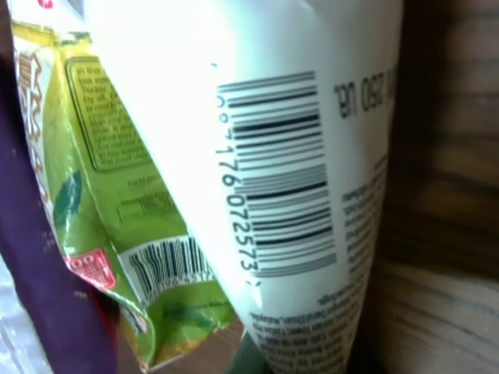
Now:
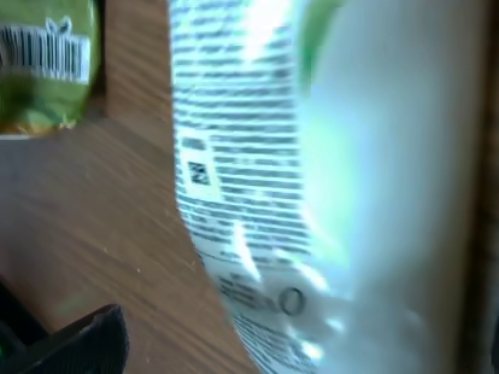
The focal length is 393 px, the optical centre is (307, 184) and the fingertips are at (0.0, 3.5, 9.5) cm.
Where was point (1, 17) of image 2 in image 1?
[145, 239]
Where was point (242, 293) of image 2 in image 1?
out of view
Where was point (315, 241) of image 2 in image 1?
out of view
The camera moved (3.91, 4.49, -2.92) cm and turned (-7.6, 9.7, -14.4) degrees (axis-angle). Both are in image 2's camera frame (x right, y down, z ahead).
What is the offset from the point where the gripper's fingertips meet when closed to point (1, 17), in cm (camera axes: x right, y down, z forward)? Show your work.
Same point in image 1: (145, 239)
Lens distortion: small
Corrected for the turn = (145, 239) rotated by (7.6, -9.7, 14.4) degrees = (59, 135)
Parallax in y = 135 − 17 = 118 px
Pixels from centre = 135 − 184 = -49 px
Depth = (focal length × move down − pixels from centre × move ahead) / parallax = (393 × 4.49 − (-49) × (-2.92)) / 118 = (1764.57 − 143.08) / 118 = 1621.49 / 118 = 13.7 cm
Right of the camera ≈ -10.8 cm
Down from the camera ≈ -5.9 cm
Offset = (right, down, depth) − fingertips = (-10.8, -5.9, 13.7) − (0.0, 3.5, 9.5) = (-10.8, -9.4, 4.2) cm
If I closed now, would that point be between the fingertips? no
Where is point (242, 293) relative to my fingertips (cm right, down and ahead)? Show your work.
Same point in image 1: out of view, so can't triangulate
Depth by eye ≈ 7.8 cm
Right of the camera = (x − centre x) × depth / focal length = (242 − 307) × 7.8 / 393 = -1.3 cm
Down from the camera = (y − centre y) × depth / focal length = (293 − 184) × 7.8 / 393 = 2.2 cm
Offset = (right, down, depth) − fingertips = (-1.3, 2.2, 7.8) − (0.0, 3.5, 9.5) = (-1.3, -1.3, -1.7) cm
If I closed now, would that point be between the fingertips? no
